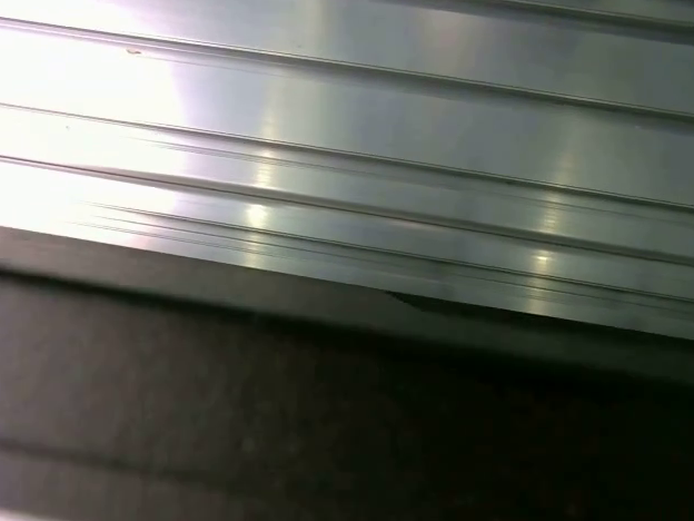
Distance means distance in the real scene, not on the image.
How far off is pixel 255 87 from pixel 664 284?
8.04 inches

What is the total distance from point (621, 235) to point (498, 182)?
5.9cm

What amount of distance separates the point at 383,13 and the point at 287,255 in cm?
11.7

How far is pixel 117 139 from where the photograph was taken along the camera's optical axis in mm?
204

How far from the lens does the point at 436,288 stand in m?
0.205

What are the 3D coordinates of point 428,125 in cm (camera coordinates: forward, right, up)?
(19.4, 3.6, 5.9)

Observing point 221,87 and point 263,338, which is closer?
point 263,338

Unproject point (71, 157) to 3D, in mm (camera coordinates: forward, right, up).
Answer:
(206, -129, 48)

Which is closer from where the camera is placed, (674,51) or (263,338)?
(263,338)

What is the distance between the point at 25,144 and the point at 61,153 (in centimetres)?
1.8

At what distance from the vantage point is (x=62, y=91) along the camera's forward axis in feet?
0.669

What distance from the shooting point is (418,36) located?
7.67 inches

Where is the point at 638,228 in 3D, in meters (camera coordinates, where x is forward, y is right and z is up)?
(0.191, 0.128, 0.014)

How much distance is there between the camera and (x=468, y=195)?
0.641 feet

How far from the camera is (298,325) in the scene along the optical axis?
0.167m

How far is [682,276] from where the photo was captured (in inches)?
7.63

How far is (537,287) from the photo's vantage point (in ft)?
0.660

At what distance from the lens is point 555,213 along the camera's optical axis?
0.634ft

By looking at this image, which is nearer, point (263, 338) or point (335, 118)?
point (263, 338)

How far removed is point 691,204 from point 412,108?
0.127 meters

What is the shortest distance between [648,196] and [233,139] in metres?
0.185
